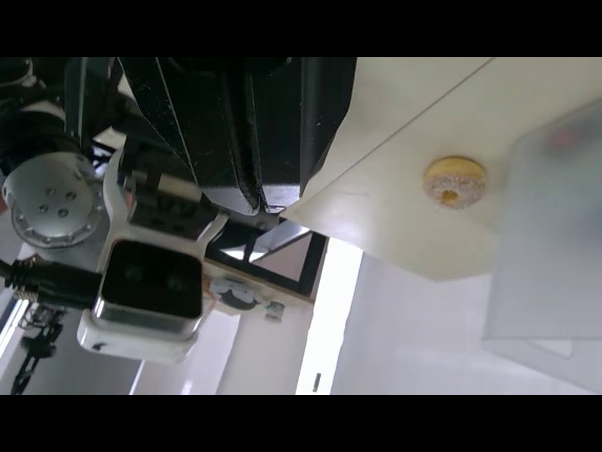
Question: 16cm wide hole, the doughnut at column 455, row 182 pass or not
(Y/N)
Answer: Y

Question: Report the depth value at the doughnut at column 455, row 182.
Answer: 49.1cm

